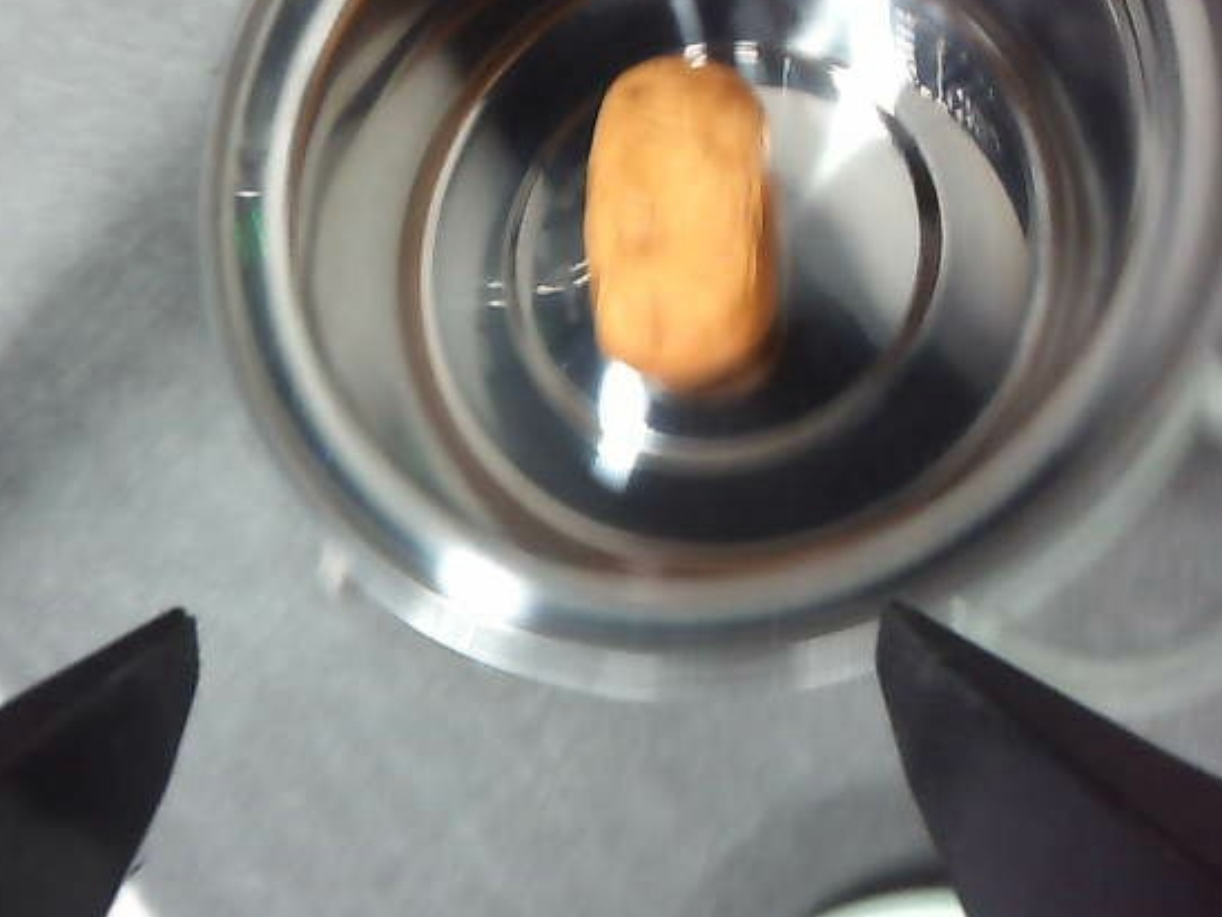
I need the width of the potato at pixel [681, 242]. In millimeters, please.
49 mm
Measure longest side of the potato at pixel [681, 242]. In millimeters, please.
Looks like 91 mm.
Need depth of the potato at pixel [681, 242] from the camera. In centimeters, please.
Close to 26 cm.
